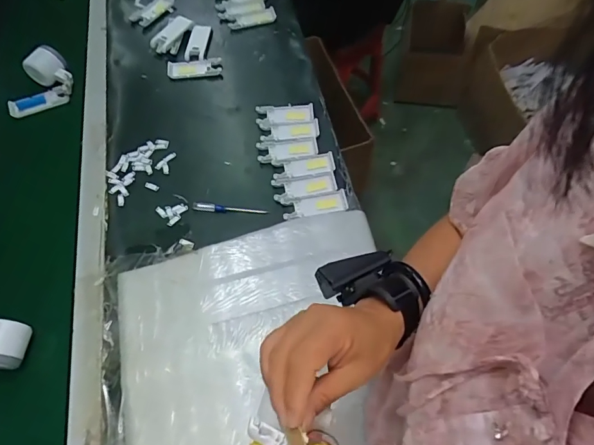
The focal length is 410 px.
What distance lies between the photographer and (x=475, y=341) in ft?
0.93

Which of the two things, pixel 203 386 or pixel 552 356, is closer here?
pixel 552 356

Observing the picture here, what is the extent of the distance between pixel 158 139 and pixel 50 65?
0.26 meters

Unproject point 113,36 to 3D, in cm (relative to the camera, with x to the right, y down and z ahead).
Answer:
(-37.8, -38.4, 84.9)

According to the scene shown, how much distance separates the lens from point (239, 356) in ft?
1.81

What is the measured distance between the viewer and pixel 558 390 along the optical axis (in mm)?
221

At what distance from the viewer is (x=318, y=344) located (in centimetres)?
28.8

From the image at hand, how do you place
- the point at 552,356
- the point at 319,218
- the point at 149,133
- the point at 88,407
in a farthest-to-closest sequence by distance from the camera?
the point at 149,133 → the point at 319,218 → the point at 88,407 → the point at 552,356

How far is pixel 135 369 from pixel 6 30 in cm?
143.6

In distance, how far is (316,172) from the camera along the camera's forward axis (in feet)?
2.31

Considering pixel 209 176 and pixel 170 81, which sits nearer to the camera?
pixel 209 176

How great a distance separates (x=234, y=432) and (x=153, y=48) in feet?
2.39

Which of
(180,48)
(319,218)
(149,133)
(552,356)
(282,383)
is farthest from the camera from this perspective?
(180,48)

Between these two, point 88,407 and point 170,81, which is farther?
point 170,81

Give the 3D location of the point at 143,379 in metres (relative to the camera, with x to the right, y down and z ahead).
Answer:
(-0.199, 0.204, 0.533)

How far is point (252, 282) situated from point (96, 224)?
26.7 cm

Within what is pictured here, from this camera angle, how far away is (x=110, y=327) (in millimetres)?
565

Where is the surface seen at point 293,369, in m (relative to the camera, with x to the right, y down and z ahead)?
(-0.002, 0.100, 0.281)

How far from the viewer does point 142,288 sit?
59.4 cm

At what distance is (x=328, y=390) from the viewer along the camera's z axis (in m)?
0.30

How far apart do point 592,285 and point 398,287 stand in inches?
5.92

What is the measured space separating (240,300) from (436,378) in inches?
13.37

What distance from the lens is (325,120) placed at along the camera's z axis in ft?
2.47
